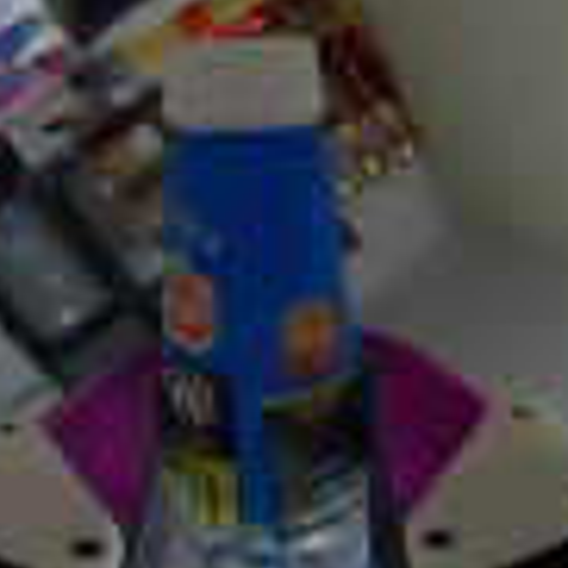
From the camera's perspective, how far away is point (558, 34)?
179.9 cm

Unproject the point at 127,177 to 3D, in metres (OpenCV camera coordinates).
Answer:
(-0.907, -0.588, 3.038)

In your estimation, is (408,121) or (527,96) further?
(408,121)

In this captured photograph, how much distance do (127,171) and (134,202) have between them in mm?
188

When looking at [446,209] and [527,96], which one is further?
[446,209]

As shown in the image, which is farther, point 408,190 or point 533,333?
point 408,190

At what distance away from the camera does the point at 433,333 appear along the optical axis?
3.274m

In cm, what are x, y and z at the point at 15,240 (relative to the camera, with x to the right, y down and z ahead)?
(-173.3, -19.6, 325.5)

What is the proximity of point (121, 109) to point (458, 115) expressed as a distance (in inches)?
76.35

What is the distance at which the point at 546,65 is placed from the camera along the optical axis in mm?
1997

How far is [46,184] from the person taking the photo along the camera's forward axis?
317.2cm

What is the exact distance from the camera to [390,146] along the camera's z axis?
342.4cm

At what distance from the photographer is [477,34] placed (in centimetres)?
221.8

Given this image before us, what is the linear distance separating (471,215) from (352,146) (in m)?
1.009

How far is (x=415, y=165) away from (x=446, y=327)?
47.49 inches

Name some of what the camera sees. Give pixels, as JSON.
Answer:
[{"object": "blue-labelled bottle", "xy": [246, 271]}]

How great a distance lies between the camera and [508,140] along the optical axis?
2632mm

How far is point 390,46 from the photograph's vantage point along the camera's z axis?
296.4cm
